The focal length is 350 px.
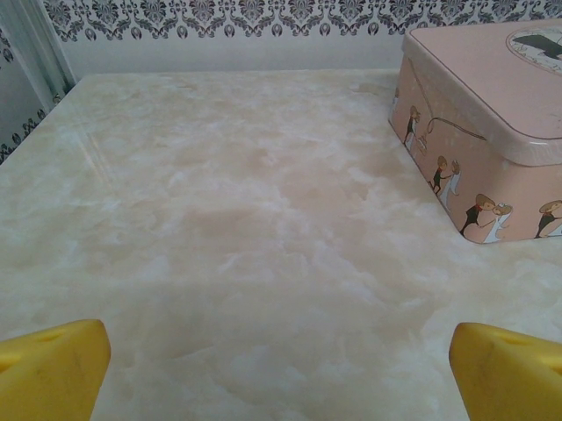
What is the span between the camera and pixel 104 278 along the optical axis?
0.746ft

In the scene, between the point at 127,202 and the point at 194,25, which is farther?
the point at 194,25

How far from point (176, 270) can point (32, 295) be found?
92 millimetres

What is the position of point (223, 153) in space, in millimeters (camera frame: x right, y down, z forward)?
(-48, -56, 323)

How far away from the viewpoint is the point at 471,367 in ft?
0.280

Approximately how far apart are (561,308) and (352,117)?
0.238 m

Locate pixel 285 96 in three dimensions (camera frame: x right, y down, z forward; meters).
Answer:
(0.012, -0.135, 0.396)

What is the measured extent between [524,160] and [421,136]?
0.106 m

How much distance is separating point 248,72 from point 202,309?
1.099ft

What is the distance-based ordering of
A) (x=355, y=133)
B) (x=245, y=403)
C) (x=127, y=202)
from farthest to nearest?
(x=355, y=133), (x=127, y=202), (x=245, y=403)

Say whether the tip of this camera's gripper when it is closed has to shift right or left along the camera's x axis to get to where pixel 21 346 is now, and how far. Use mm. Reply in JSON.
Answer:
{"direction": "left", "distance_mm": 56}

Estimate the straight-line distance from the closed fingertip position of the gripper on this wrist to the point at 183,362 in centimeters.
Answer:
11.6

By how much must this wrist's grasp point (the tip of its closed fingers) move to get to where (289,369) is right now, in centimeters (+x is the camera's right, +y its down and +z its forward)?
(0.7, 4.9, 9.0)

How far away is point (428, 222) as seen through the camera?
25.5 cm

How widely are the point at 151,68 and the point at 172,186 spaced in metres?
0.260

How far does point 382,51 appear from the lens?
44.2cm

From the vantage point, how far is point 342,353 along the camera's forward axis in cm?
18.8

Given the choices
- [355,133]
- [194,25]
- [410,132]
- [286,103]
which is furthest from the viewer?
[194,25]

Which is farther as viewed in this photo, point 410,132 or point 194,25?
point 194,25

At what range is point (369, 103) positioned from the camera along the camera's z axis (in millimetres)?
381

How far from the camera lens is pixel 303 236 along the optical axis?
0.814 ft

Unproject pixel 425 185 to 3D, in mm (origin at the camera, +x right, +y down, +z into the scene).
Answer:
(124, -23, 283)

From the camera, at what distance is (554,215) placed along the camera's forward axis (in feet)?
0.726

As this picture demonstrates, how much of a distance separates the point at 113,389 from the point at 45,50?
45.4cm

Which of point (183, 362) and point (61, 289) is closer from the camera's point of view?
point (183, 362)

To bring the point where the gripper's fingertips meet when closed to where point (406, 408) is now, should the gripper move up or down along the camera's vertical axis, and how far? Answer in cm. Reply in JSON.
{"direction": "down", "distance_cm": 6.2}

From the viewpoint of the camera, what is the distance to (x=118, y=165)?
12.37 inches
